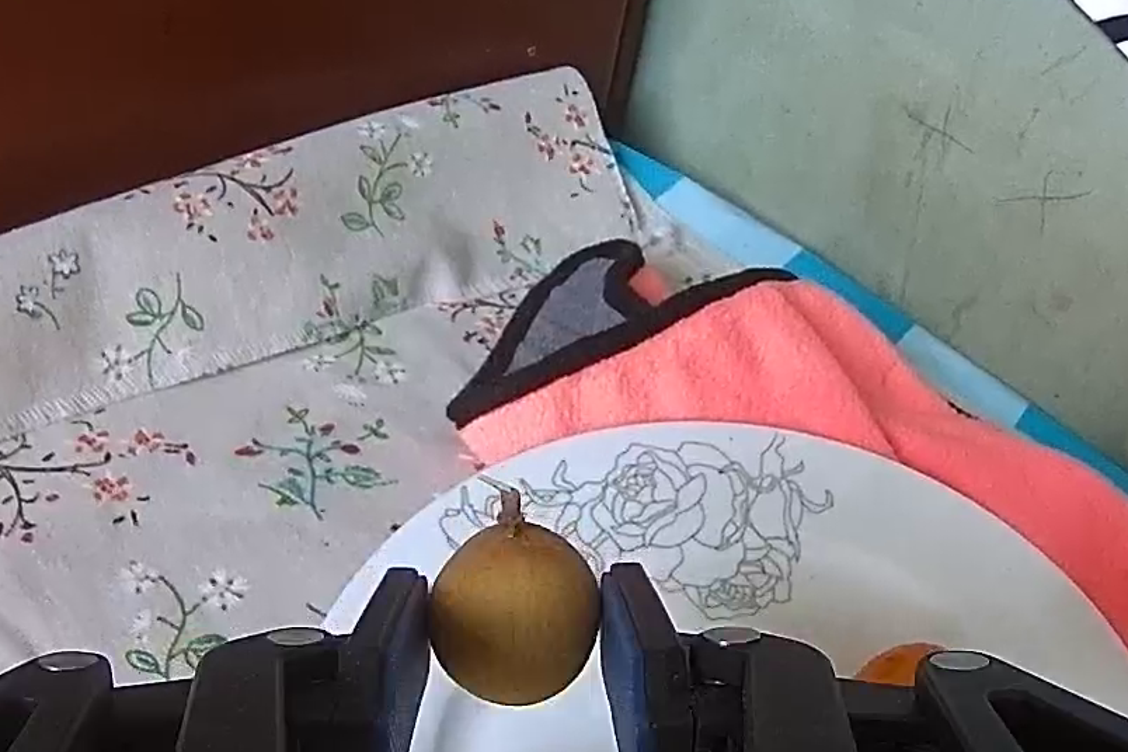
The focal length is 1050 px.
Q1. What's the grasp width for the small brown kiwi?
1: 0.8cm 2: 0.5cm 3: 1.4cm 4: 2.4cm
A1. 4

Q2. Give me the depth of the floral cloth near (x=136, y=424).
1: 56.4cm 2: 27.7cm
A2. 2

